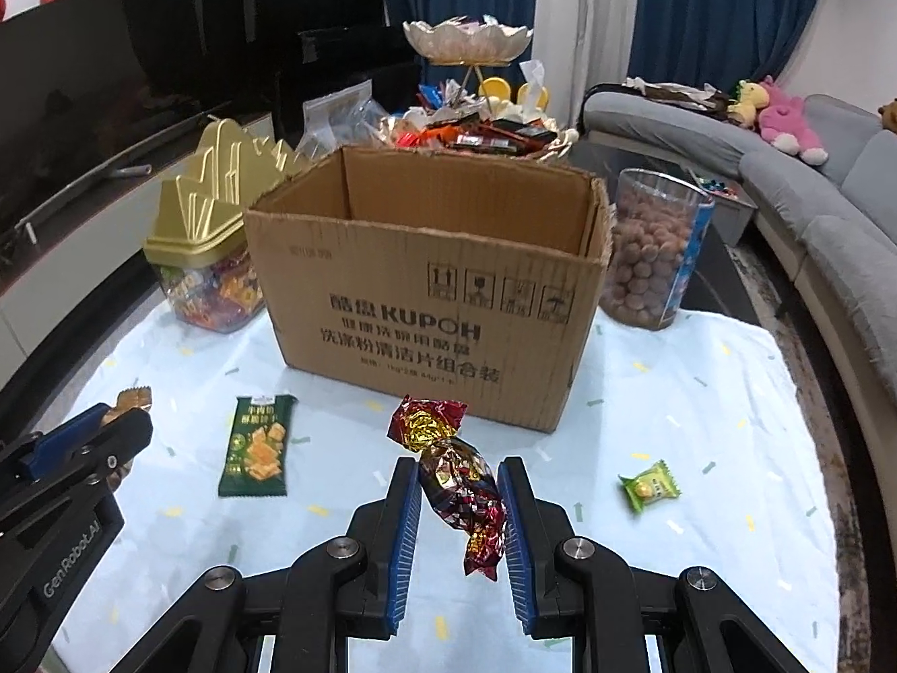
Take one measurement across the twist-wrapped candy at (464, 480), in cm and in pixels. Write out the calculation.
Actual size: about 1.9 cm
Edges: (428, 501), (488, 467)
Apparent size = sqrt((488 - 428)^2 + (501 - 467)^2) = 69 px
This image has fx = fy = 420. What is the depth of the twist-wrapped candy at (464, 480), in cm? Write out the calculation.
Distance from the camera = focal length * actual size / apparent size = 420 * 1.9 / 69 = 11.6 cm
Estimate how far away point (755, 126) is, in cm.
162.1
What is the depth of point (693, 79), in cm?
177.9
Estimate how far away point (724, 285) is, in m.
0.474
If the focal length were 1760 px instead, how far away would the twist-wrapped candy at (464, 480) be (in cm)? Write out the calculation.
Distance from the camera = focal length * actual size / apparent size = 1760 * 1.9 / 69 = 48.5 cm
